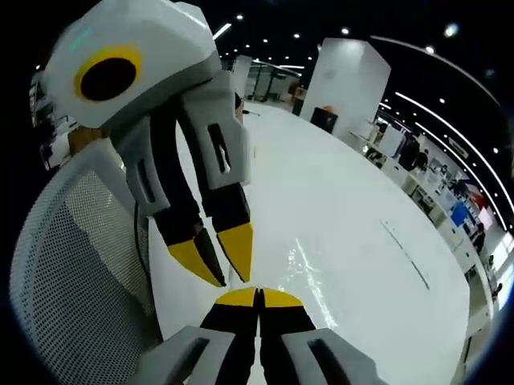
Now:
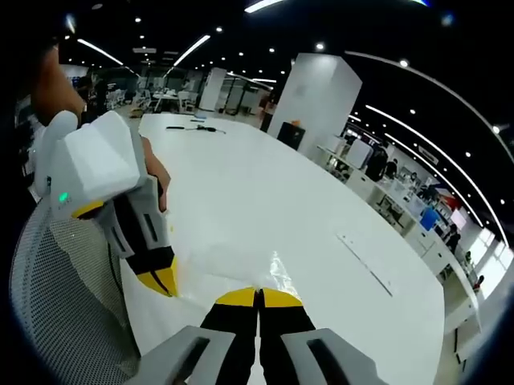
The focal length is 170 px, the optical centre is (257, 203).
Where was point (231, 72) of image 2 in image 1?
[257, 59]
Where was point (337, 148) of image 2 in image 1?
[370, 135]
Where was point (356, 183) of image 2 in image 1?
[390, 171]
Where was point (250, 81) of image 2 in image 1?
[277, 68]
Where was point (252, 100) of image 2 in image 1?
[281, 87]
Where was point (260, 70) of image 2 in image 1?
[287, 57]
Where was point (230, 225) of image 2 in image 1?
[276, 205]
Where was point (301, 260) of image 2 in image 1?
[349, 245]
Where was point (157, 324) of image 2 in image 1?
[190, 317]
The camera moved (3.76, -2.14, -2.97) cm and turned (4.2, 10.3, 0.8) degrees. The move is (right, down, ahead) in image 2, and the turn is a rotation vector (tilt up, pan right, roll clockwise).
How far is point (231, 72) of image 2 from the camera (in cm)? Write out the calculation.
In image 1: (257, 59)
Lens distortion: too large to triangulate
Depth by eye: about 484.3 cm
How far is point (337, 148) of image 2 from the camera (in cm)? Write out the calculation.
In image 1: (370, 135)
Lens distortion: too large to triangulate
Depth by eye: about 217.8 cm
